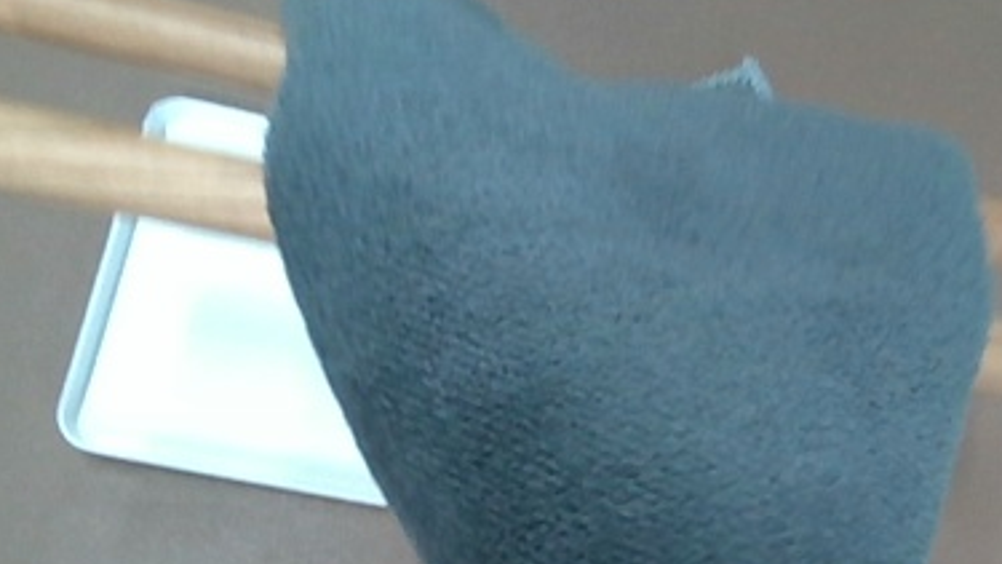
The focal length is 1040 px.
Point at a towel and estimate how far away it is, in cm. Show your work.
Pixel: (650, 332)
Opposite edges: (316, 345), (940, 505)
Apparent size = sqrt((940 - 316)^2 + (505 - 345)^2) = 644 px
Actual size: about 8.6 cm
Distance from the camera = focal length * actual size / apparent size = 1040 * 8.6 / 644 = 13.9 cm
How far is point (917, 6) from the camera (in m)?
0.349
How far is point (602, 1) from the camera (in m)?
0.328
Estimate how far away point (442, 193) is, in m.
0.135
